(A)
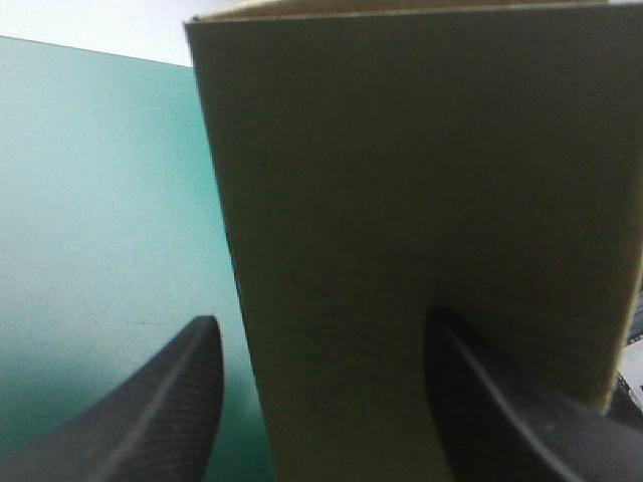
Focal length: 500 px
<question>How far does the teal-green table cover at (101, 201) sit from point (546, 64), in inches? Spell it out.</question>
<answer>Twenty inches.</answer>
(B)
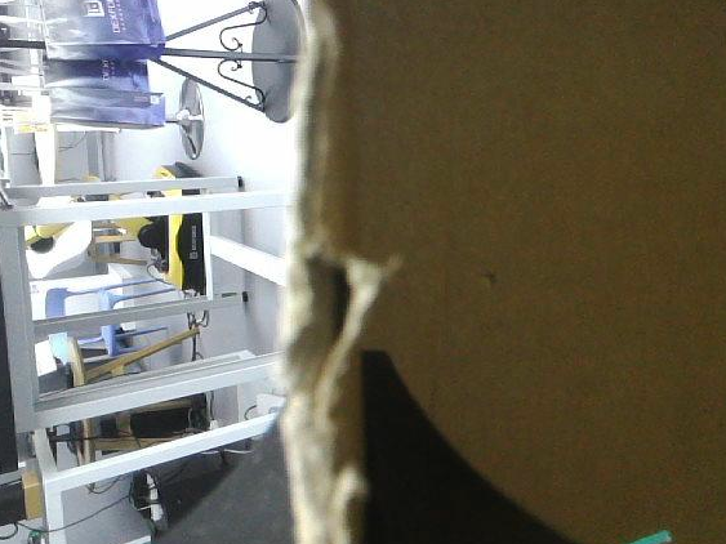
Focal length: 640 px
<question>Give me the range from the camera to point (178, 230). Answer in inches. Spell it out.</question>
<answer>One hundred thirty-four inches.</answer>
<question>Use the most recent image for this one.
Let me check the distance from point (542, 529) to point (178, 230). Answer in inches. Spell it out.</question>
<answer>One hundred thirty-eight inches.</answer>
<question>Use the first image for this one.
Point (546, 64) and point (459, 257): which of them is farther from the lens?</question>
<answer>Point (459, 257).</answer>
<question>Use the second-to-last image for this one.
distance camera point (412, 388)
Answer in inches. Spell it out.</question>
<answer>Five inches.</answer>
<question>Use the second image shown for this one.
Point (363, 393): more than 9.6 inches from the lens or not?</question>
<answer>Nope.</answer>
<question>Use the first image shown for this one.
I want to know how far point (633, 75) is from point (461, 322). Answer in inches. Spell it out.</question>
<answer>Two inches.</answer>
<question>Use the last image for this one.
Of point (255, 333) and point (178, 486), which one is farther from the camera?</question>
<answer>Point (255, 333).</answer>
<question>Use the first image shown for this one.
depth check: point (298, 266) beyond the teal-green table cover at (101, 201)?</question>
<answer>Nope.</answer>
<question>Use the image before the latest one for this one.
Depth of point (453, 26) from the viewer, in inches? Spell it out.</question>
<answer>Four inches.</answer>
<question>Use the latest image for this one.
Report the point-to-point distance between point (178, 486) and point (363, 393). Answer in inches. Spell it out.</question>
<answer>Ninety-four inches.</answer>
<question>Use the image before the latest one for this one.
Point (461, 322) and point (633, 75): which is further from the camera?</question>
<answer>Point (461, 322).</answer>
